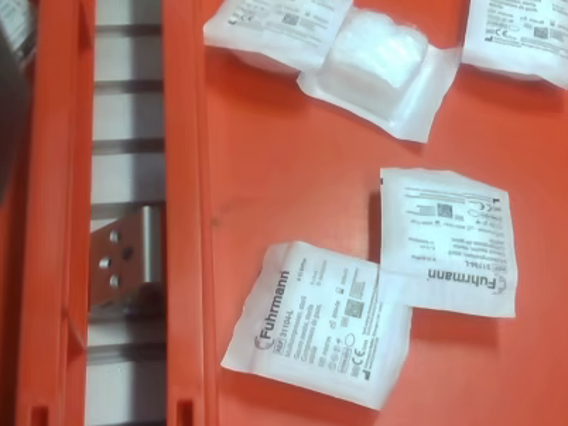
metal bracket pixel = <116, 260>
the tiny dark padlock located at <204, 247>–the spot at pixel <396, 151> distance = no tiny dark padlock visible
